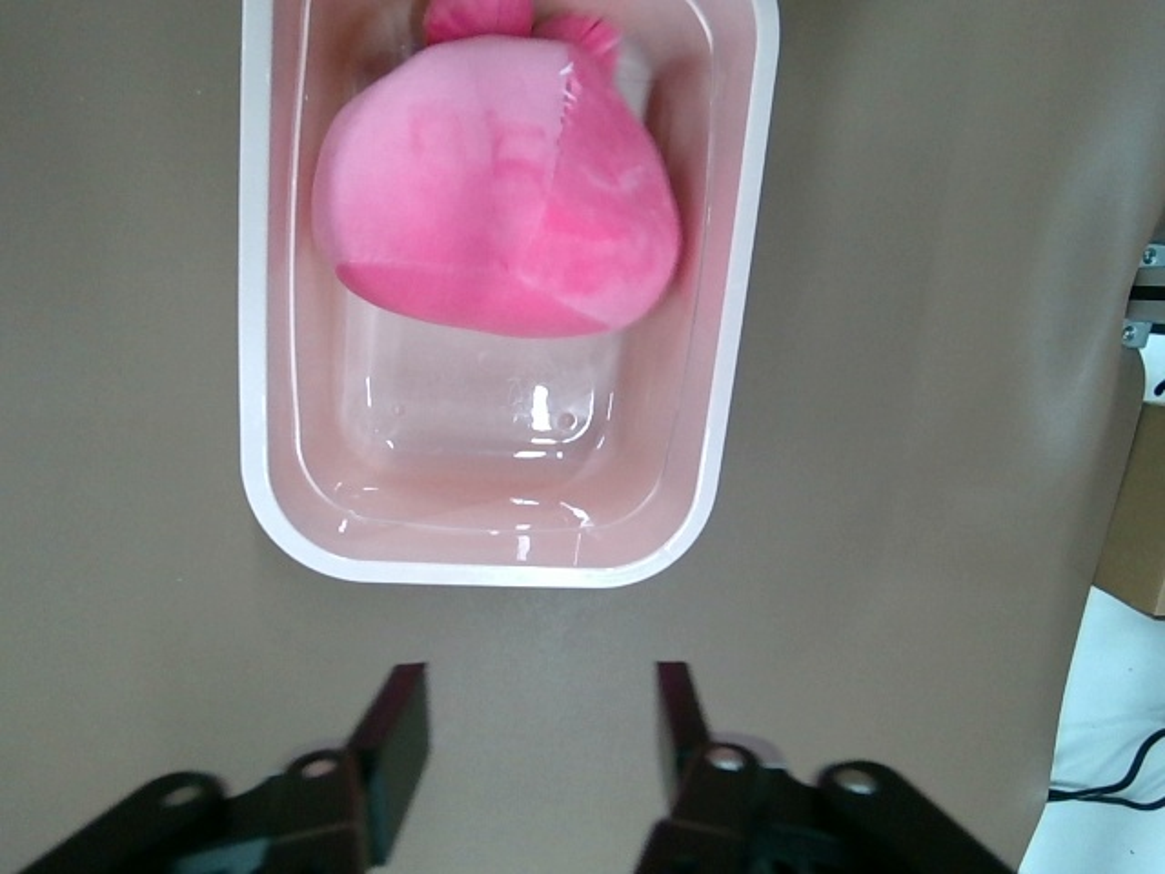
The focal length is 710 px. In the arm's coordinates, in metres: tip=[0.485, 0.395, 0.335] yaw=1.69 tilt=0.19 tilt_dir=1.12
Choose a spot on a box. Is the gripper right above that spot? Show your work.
Box: pixel (419, 454)
Spot straight below the gripper: (488, 426)
Gap right in the picture: about -0.047 m
Gap up in the picture: about -0.015 m
Picture right, in the arm's axes = (cos(yaw), sin(yaw)) = (cos(1.69), sin(1.69)) = (-0.119, 0.993)
Picture up, in the arm's axes = (-sin(yaw), cos(yaw)) = (-0.993, -0.119)
Move = gap right * picture right + gap up * picture up = -0.047 * (-0.119, 0.993) + (-0.015) * (-0.993, -0.119) = (0.020, -0.045) m
Goal = tip + move = (0.485, 0.395) + (0.020, -0.045) = (0.505, 0.350) m
Distance to move = sqrt(0.020^2 + (-0.045)^2) = 0.049 m
Lined up (within 0.02 m)? 0.049 >= 0.02, so no
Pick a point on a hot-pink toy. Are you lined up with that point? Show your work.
Hot-pink toy: pixel (492, 195)
Spot straight below the gripper: (488, 426)
Gap right in the picture: about 0.003 m
Gap up in the picture: about 0.135 m
Picture right, in the arm's axes = (cos(yaw), sin(yaw)) = (cos(1.69), sin(1.69)) = (-0.119, 0.993)
Picture up, in the arm's axes = (-sin(yaw), cos(yaw)) = (-0.993, -0.119)
Move = gap right * picture right + gap up * picture up = 0.003 * (-0.119, 0.993) + 0.135 * (-0.993, -0.119) = (-0.134, -0.013) m
Goal = tip + move = (0.485, 0.395) + (-0.134, -0.013) = (0.351, 0.382) m
Distance to move = sqrt((-0.134)^2 + (-0.013)^2) = 0.135 m
Lined up (within 0.02 m)? 0.135 >= 0.02, so no
